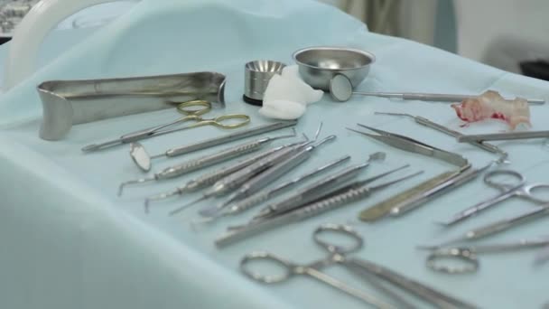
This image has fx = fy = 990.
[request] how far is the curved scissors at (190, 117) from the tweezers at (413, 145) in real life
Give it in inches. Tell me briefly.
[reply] About 6.2 inches, straight-line.
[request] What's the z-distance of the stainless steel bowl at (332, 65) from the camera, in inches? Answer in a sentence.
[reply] I'd estimate 31.3 inches.
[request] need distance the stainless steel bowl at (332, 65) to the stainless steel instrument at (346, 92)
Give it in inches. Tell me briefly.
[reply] 2.1 inches
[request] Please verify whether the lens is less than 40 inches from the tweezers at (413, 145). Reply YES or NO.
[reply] YES.
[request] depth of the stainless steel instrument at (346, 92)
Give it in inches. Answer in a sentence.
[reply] I'd estimate 29.4 inches.
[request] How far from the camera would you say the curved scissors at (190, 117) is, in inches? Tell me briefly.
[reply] Maybe 27.5 inches.
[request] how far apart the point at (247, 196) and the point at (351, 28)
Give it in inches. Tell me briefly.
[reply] Roughly 14.3 inches in a straight line.
